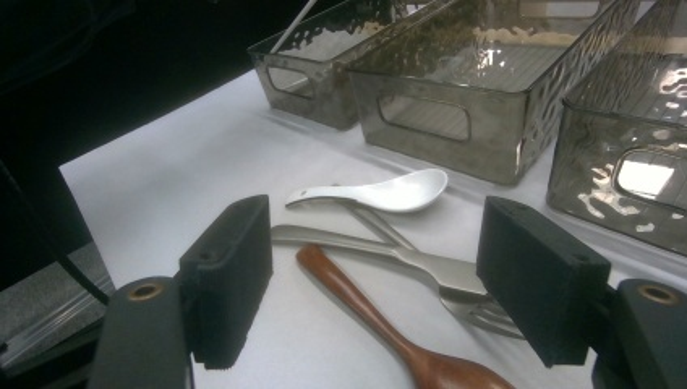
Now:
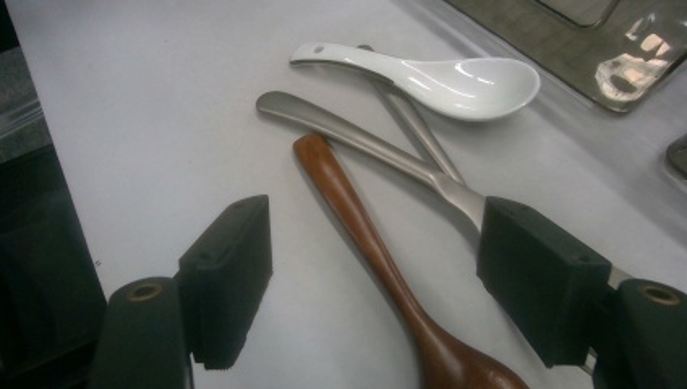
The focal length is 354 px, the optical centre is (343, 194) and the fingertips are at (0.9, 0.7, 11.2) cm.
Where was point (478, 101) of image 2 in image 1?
[414, 197]
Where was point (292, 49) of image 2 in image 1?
[286, 198]
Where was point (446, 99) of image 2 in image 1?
[393, 202]
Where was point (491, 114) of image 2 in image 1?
[424, 202]
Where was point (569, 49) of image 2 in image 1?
[466, 156]
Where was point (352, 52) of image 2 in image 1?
[326, 189]
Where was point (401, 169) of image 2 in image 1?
[372, 252]
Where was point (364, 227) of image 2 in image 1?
[355, 297]
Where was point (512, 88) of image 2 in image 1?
[433, 184]
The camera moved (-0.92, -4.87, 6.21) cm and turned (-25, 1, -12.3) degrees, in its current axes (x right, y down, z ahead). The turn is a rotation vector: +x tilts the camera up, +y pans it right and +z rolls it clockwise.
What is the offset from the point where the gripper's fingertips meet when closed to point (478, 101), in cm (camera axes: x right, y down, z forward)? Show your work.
Same point in image 1: (414, 197)
Lens distortion: small
Without the rotation = (414, 197) rotated by (25, -1, 12.3) degrees = (429, 51)
Parallax in y = 51 - 101 = -50 px
Pixels from centre = 51 - 194 = -143 px
Depth = (focal length * move down - pixels from centre * move ahead) / parallax = (354 * (-4.87) - (-143) * 6.21) / (-50) = (-1723.98 - (-888.03)) / (-50) = -835.95 / (-50) = 16.7 cm
Right of the camera = (x - centre x) * depth / focal length = (478 - 343) * 16.7 / 354 = 6.4 cm
Down from the camera = (y - centre y) * depth / focal length = (101 - 194) * 16.7 / 354 = -4.4 cm
From the fingertips = (right, down, depth) - fingertips = (6.4, -4.4, 16.7) - (0.9, 0.7, 11.2) = (5.5, -5.1, 5.5) cm
Is that point where the fingertips would close? no
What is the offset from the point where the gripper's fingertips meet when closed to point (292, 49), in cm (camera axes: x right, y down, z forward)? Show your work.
Same point in image 1: (286, 198)
Lens distortion: small
Without the rotation = (286, 198) rotated by (25, -1, 12.3) degrees = (292, 20)
Parallax in y = 20 - 49 = -29 px
Pixels from centre = 20 - 194 = -174 px
Depth = (focal length * move down - pixels from centre * move ahead) / parallax = (354 * (-4.87) - (-174) * 6.21) / (-29) = (-1723.98 - (-1080.54)) / (-29) = -643.44 / (-29) = 22.2 cm
Right of the camera = (x - centre x) * depth / focal length = (292 - 343) * 22.2 / 354 = -3.2 cm
Down from the camera = (y - centre y) * depth / focal length = (49 - 194) * 22.2 / 354 = -9.1 cm
From the fingertips = (right, down, depth) - fingertips = (-3.2, -9.1, 22.2) - (0.9, 0.7, 11.2) = (-4.1, -9.8, 11.0) cm
Is that point where the fingertips would close? no
